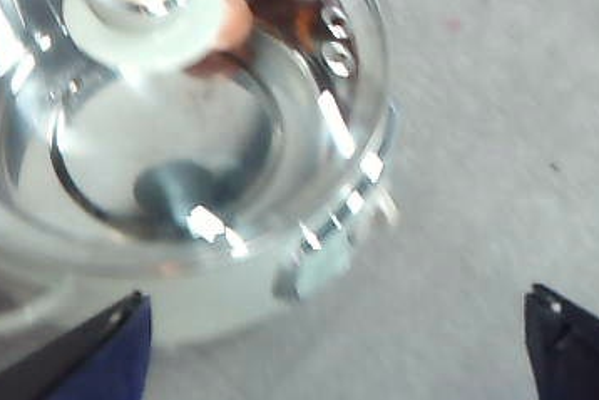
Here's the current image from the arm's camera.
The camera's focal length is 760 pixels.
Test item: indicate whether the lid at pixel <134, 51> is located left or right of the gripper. For the lid at pixel <134, 51>, it's left.
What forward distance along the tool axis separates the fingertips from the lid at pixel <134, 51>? About 215 millimeters along the axis.
